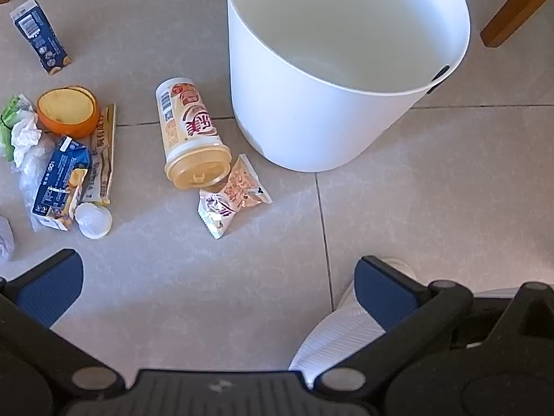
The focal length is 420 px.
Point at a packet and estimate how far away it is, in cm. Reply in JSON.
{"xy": [242, 190], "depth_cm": 49.3}
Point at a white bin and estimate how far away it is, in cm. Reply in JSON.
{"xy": [349, 19], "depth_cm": 42.4}
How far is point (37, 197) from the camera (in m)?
0.46
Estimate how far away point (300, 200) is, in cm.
51.2
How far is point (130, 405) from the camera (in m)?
0.05
